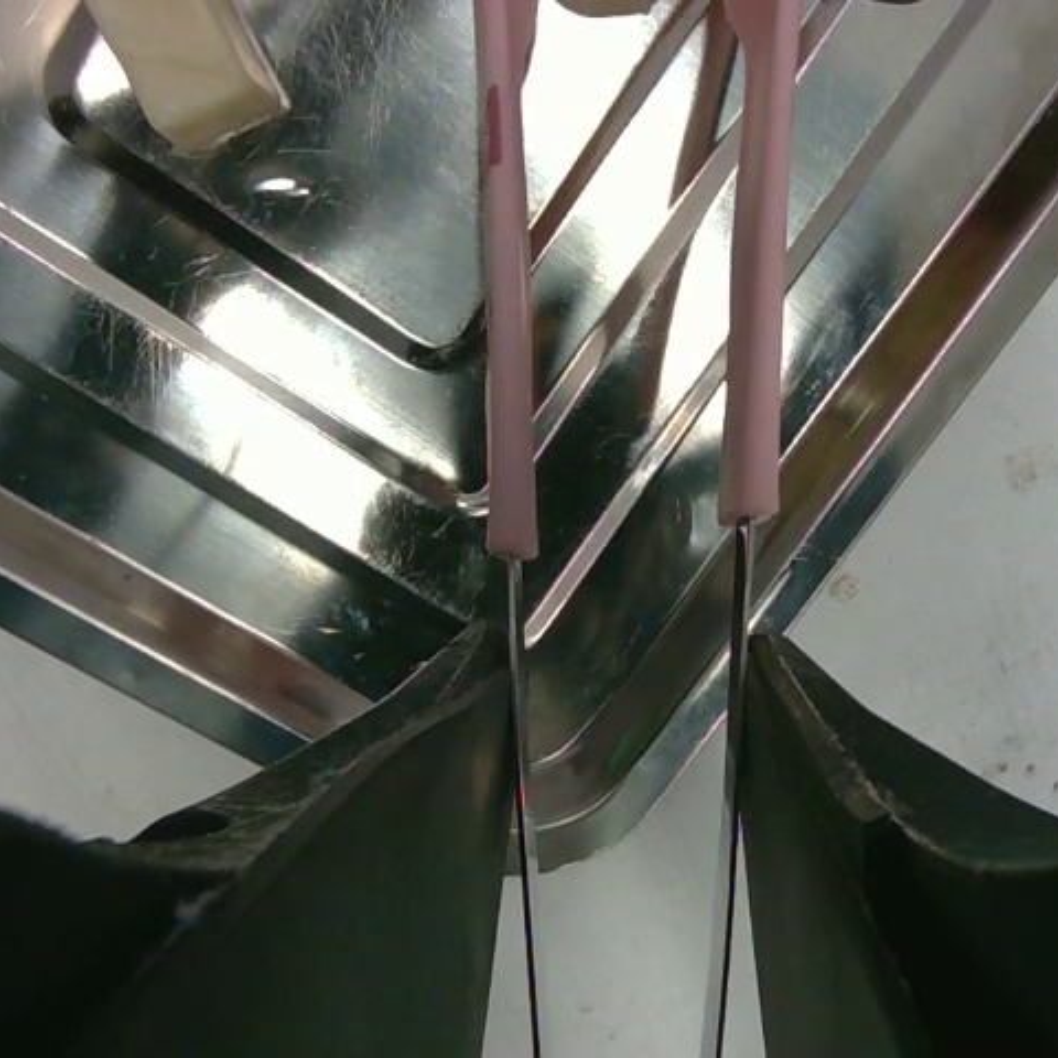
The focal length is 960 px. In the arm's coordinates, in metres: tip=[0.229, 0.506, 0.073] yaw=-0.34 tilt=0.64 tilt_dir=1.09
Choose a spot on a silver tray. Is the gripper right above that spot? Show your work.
Silver tray: pixel (100, 391)
Going straight down, the gripper lands at: (597, 551)
Gap right in the picture ≈ -0.096 m
Gap up in the picture ≈ 0.034 m
Picture right, in the arm's axes = (cos(yaw), sin(yaw)) = (cos(-0.34), sin(-0.34)) = (0.943, -0.333)
Picture up, in the arm's axes = (-sin(yaw), cos(yaw)) = (0.333, 0.943)
Move = gap right · picture right + gap up · picture up = -0.096 · (0.943, -0.333) + 0.034 · (0.333, 0.943) = (-0.079, 0.064) m
Target = tip + move = (0.229, 0.506) + (-0.079, 0.064) = (0.150, 0.570) m
Length of the move = √((-0.079)² + 0.064²) = 0.102 m
Lined up (within 0.02 m)? 0.102 ≥ 0.02, so no
